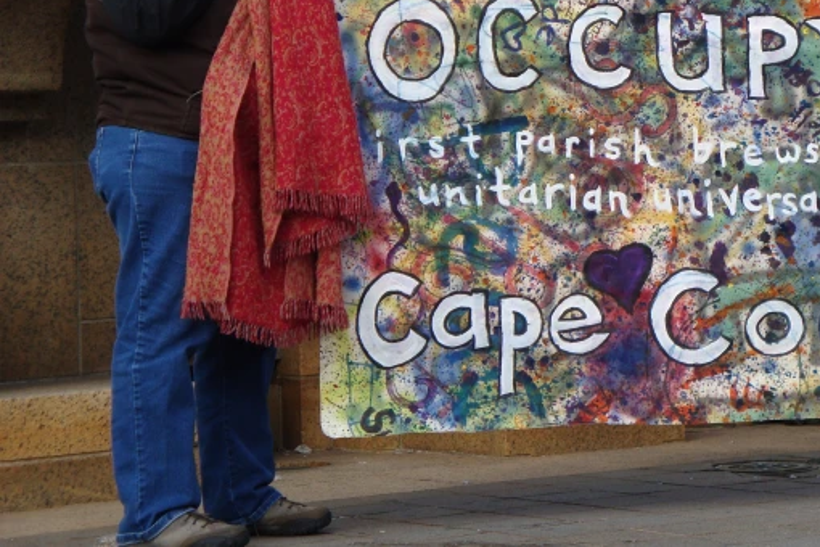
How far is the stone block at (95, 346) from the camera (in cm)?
845.3
